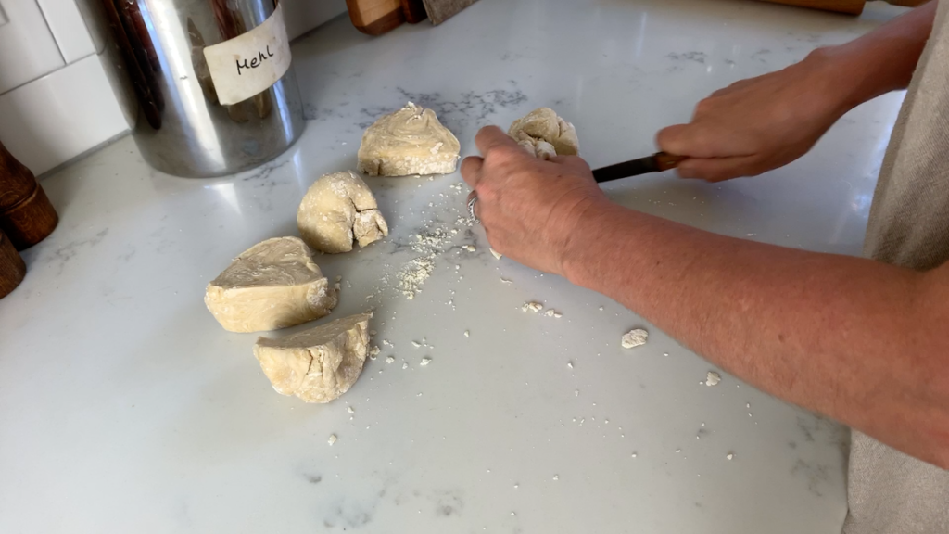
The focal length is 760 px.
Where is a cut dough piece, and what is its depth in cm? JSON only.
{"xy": [271, 288], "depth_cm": 60.6}
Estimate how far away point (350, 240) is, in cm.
69.2
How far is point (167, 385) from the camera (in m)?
0.602
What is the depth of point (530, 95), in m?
0.903
